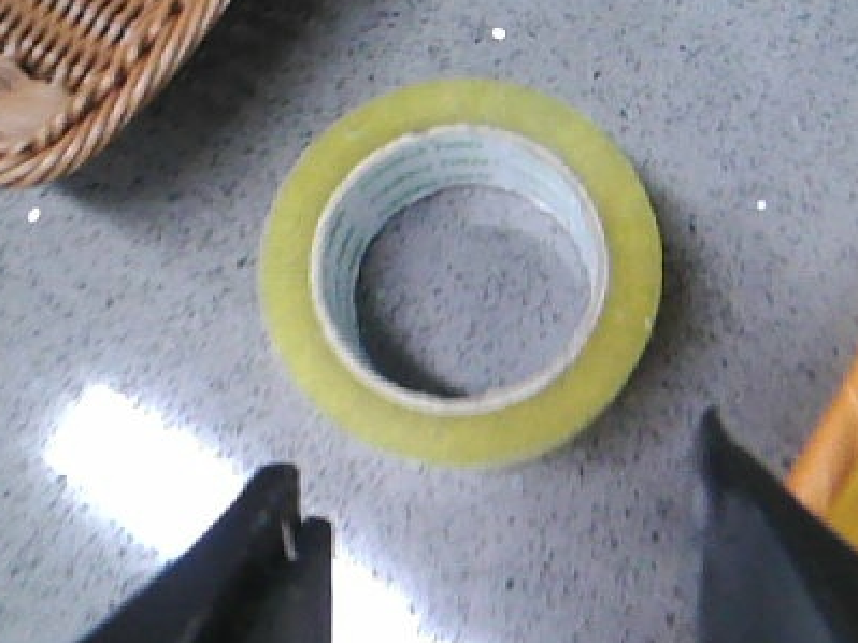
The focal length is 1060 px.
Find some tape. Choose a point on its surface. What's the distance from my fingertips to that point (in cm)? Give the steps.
Where the fingertips would meet: at (508, 534), depth ≈ 11.7 cm
Tape: at (429, 138), depth ≈ 30.2 cm
Forward = object depth - fingertip depth = 30.2 - 11.7 = 18.5 cm
Right of the fingertips ≈ -1.8 cm
Down from the fingertips ≈ -6.2 cm
Distance = √(forward² + right² + down²) = √(18.5² + (-1.8)² + (-6.2)²) = 19.6 cm
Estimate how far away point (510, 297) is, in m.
0.335
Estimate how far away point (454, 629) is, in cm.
31.1
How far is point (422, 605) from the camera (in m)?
0.313
